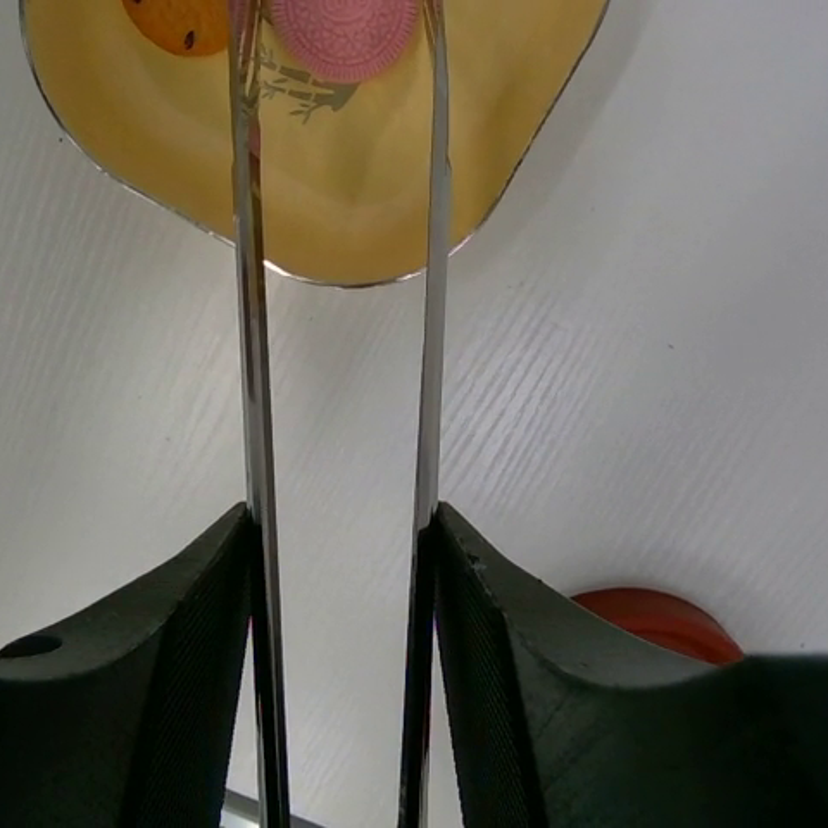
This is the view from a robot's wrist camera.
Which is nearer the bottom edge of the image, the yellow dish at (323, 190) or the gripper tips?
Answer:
The gripper tips.
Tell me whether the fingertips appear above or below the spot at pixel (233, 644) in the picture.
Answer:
Above.
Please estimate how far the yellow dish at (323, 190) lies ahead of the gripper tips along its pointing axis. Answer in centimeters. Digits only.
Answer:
11.6
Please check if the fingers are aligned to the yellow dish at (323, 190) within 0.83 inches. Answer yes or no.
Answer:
Yes.
